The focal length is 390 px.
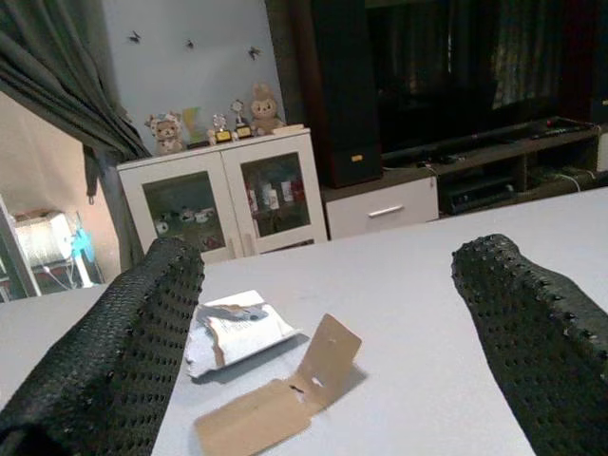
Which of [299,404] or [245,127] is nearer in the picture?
[299,404]

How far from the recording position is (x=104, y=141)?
1368 millimetres

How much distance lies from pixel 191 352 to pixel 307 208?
1029 mm

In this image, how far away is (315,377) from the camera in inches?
13.10

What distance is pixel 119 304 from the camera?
0.07 metres

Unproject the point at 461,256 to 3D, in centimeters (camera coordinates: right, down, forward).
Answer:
(4.2, 0.9, 10.1)

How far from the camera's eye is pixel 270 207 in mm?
1381

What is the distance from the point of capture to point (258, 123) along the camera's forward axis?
1.51m

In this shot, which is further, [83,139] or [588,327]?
[83,139]

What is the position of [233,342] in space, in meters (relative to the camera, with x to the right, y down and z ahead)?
(-0.065, 0.110, 0.356)

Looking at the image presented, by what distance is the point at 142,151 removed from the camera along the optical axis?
1434 mm

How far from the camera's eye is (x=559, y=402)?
0.07m

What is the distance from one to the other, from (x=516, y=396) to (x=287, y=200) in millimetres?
1324

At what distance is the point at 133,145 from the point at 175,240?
4.846 ft

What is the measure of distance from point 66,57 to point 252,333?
133.9cm

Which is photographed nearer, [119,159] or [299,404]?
[299,404]

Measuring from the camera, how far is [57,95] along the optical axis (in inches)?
50.60

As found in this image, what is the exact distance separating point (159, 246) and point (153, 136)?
1510mm

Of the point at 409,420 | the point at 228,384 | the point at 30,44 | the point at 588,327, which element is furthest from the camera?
the point at 30,44

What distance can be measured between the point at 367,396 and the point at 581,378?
0.28m

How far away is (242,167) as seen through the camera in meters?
1.30

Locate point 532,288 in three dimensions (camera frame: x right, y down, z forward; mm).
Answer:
(44, 12, 73)

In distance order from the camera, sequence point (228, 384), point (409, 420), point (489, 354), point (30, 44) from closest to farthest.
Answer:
point (489, 354) → point (409, 420) → point (228, 384) → point (30, 44)
